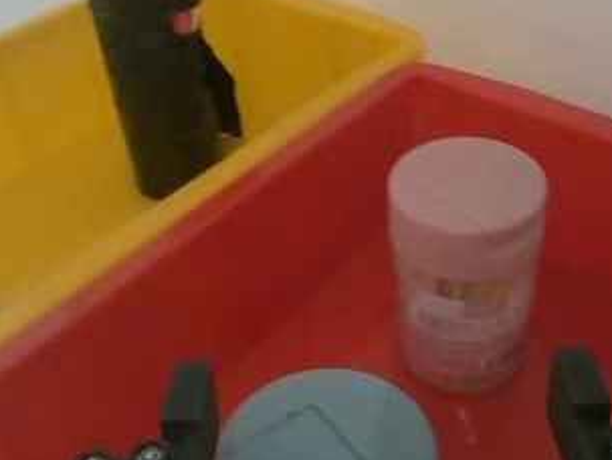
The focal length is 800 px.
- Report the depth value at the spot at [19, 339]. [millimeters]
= 230
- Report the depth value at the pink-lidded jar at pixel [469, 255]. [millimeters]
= 234
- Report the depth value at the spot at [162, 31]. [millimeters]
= 327
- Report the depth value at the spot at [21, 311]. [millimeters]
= 237
